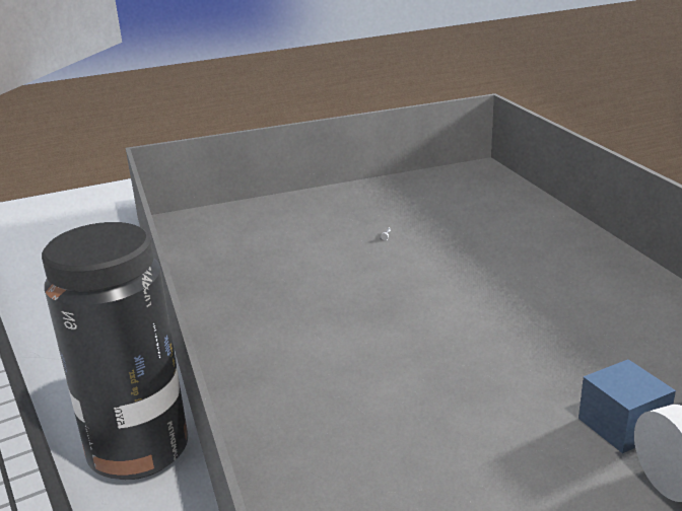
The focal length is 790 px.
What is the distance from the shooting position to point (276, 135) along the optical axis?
0.797m

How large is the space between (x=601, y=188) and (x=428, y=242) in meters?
0.162

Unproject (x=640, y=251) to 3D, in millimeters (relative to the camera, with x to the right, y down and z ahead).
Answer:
(255, -3, 672)

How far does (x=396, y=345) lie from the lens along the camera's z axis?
0.562 metres

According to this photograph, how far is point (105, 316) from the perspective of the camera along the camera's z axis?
398 mm

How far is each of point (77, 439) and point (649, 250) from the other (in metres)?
0.471

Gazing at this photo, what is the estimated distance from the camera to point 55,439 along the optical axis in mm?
489

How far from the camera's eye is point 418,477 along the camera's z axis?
1.455ft

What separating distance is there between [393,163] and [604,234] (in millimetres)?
247

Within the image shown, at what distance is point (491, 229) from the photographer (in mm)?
725

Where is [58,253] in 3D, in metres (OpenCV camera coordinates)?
(-0.145, -0.001, 0.402)

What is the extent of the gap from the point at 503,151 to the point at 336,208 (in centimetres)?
21.0

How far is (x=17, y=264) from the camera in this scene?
710 mm

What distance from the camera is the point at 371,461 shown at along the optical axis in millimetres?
456

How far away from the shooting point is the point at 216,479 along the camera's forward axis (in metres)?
0.403

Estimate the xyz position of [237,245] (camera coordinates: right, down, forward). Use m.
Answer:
(-0.094, -0.009, 0.718)

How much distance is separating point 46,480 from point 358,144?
499mm

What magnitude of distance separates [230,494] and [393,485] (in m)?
0.129
